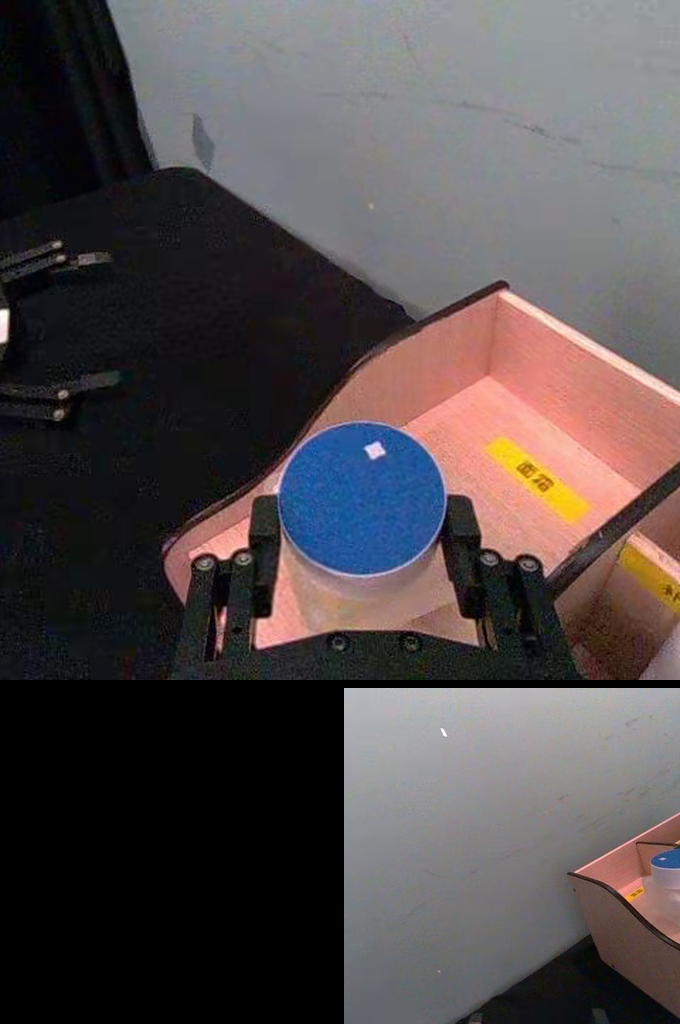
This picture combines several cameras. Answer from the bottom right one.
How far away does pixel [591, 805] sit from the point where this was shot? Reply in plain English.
0.477 m from the camera.
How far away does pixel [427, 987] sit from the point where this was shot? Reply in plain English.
0.448 m from the camera.
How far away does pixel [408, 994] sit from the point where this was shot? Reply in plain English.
0.441 m from the camera.
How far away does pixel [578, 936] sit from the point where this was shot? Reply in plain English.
0.514 m from the camera.
